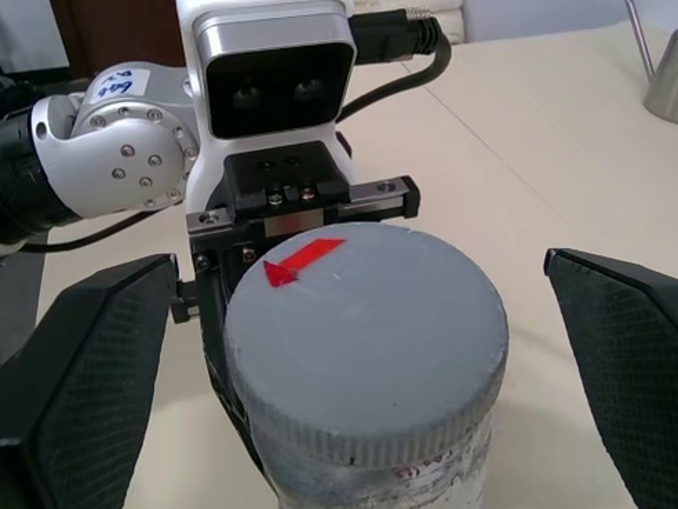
What width must the gripper clear to close on the grey lid located at 368,362? Tell me briefly.
Approximately 0.046 m.
Find the depth of the grey lid located at 368,362. Tell me briefly.
Approximately 0.086 m.
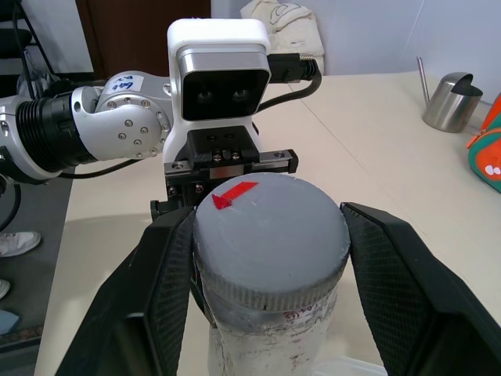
Find the depth of the grey lid located at 272,250. Tell me briefly.
Approximately 0.087 m.
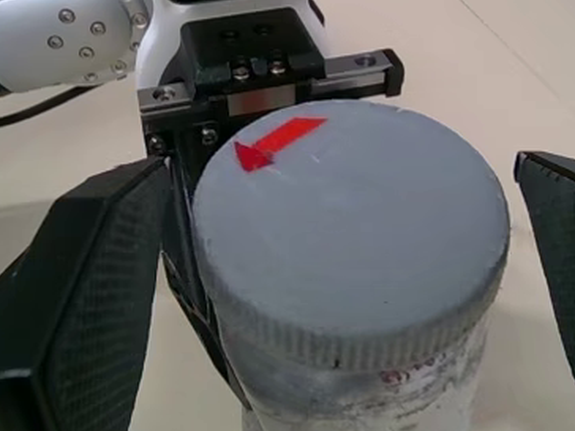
Find the depth of the grey lid located at 351,253. Tell me briefly.
Approximately 0.086 m.
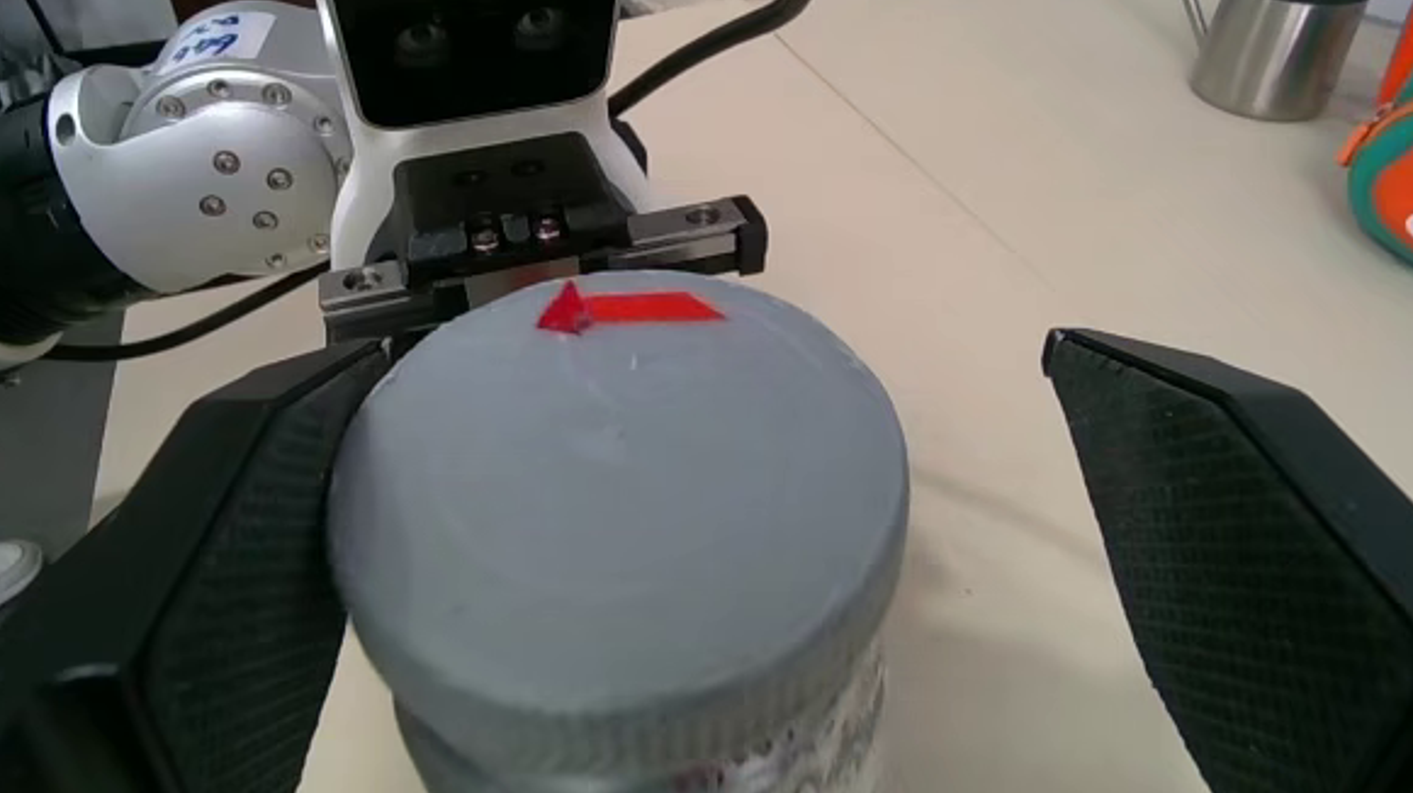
Find the depth of the grey lid located at 621,536. Tell me briefly.
Approximately 0.076 m.
